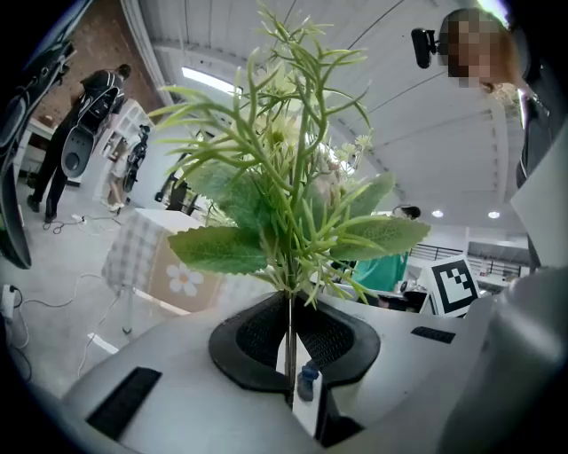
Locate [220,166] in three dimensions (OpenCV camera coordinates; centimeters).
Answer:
(-5.5, -5.0, 9.9)

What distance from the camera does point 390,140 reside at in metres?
1.484

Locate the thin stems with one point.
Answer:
(289, 340)

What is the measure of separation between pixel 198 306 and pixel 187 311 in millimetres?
70

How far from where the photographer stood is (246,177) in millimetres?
100

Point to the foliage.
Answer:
[293,177]

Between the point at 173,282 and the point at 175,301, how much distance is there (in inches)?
4.36

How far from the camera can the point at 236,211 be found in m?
0.102

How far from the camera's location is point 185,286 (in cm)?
50.2

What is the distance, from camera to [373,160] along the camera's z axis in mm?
1918

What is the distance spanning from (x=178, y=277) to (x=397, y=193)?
3.433m

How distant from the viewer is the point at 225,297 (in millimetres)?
576

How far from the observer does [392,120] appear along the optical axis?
1.193m

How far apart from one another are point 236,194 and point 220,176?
2.2 cm

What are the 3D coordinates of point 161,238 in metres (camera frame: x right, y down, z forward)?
(-0.539, 0.052, 0.453)

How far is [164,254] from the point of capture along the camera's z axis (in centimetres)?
46.1
